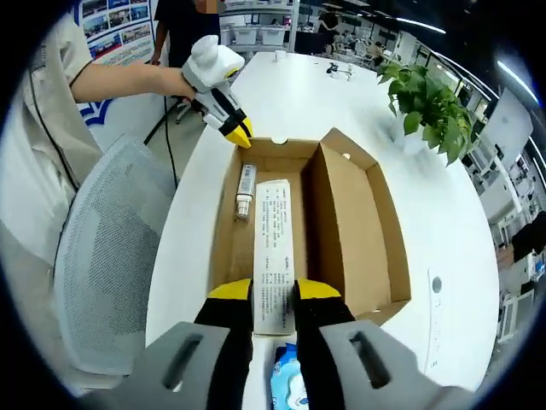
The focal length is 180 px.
<question>Quick check: width of the long white carton at 275,252?
(a) 6.0 cm (b) 13.1 cm (c) 1.3 cm (d) 2.7 cm</question>
<answer>(d) 2.7 cm</answer>
<question>Which one is less deep in the scene, the long white carton at 275,252 or the white tube at 246,191?
(a) the long white carton (b) the white tube</question>
<answer>(a) the long white carton</answer>
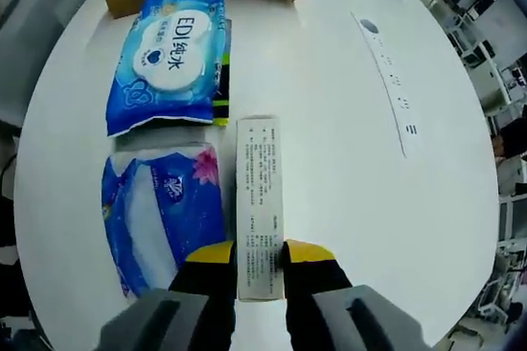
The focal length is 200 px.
<question>Quick check: width of the narrow white carton at 260,205?
(a) 2.8 cm (b) 1.6 cm</question>
<answer>(a) 2.8 cm</answer>
<question>Which one is less deep in the scene, the worktop at 336,167 or the narrow white carton at 260,205?
(a) the worktop (b) the narrow white carton</question>
<answer>(b) the narrow white carton</answer>
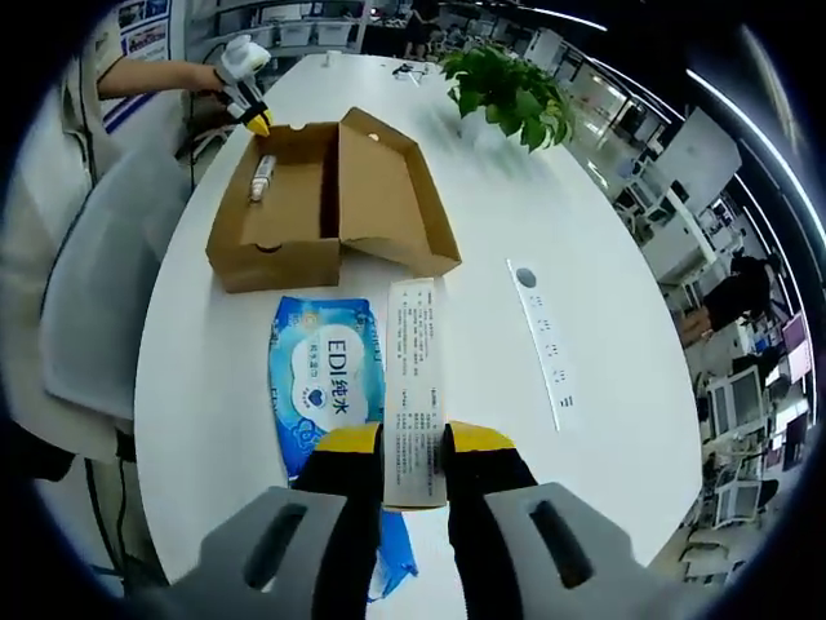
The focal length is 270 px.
<question>Quick check: width of the printed white carton at 414,389?
(a) 2.6 cm (b) 4.1 cm</question>
<answer>(a) 2.6 cm</answer>
<question>Which one is less deep in the scene, the white worktop at 542,233 or the glossy blue wipes pack at 315,382?
(a) the white worktop (b) the glossy blue wipes pack</question>
<answer>(b) the glossy blue wipes pack</answer>
